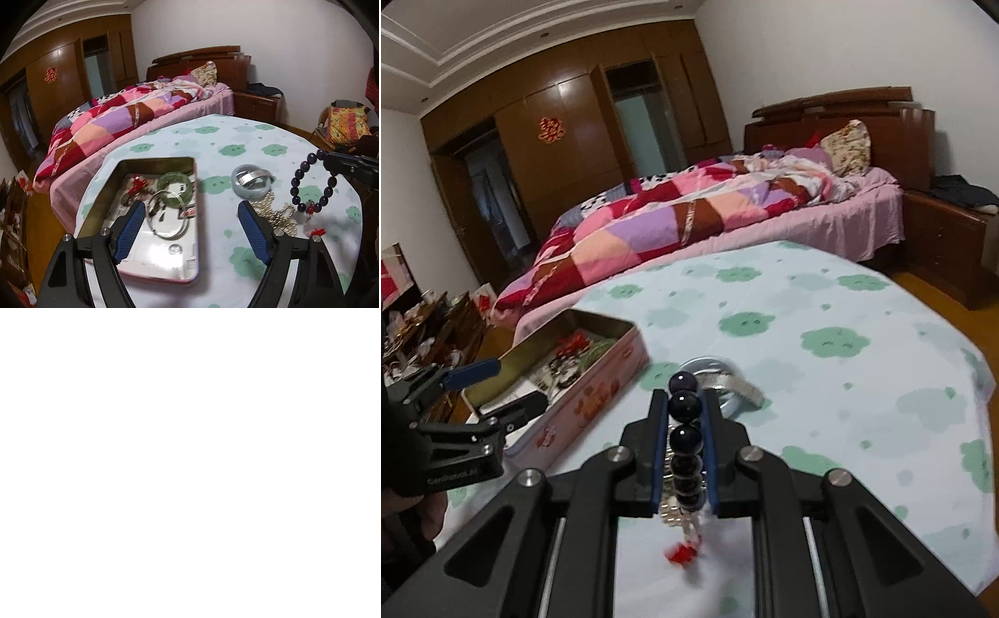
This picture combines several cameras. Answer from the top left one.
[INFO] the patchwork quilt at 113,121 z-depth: 80 centimeters.
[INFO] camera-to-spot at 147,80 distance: 250 centimeters.
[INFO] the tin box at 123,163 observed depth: 27 centimeters.
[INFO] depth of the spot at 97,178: 29 centimeters.
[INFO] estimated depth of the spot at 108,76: 255 centimeters.
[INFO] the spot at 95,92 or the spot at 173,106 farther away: The spot at 95,92.
